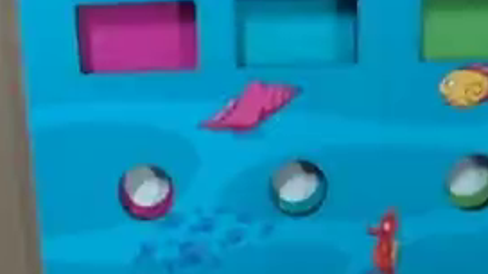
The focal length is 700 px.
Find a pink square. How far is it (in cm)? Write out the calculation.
Location: (122, 38)
Edges: (80, 39), (196, 35)
Apparent size = sqrt((196 - 80)**2 + (39 - 35)**2) = 116 px
Actual size ~ 2.5 cm
Depth = focal length * actual size / apparent size = 700 * 2.5 / 116 = 15.1 cm
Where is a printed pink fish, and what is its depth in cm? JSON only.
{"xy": [259, 101], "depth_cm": 14.9}
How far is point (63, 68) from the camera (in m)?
0.149
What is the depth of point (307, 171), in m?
0.156
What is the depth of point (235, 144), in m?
0.152
